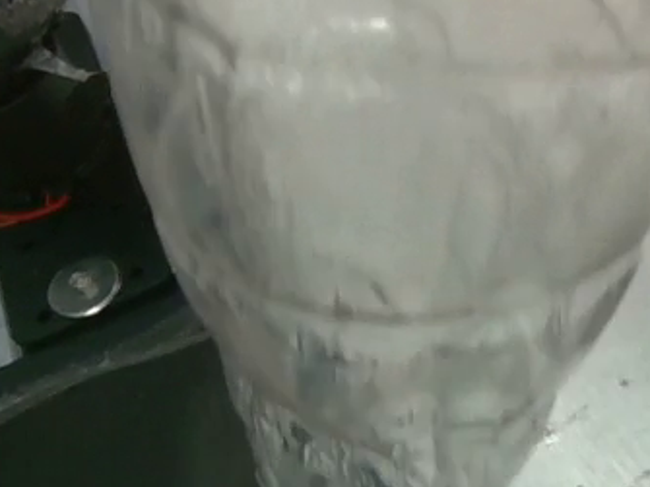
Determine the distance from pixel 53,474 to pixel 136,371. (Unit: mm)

~24 mm

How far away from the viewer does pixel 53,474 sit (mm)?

81 mm or so.

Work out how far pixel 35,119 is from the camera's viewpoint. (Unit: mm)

375 mm.

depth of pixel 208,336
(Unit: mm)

About 121 mm from the camera.

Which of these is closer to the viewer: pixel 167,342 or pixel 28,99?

That would be pixel 167,342.

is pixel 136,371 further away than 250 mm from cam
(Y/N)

N.

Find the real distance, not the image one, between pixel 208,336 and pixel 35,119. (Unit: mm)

About 282 mm apart.

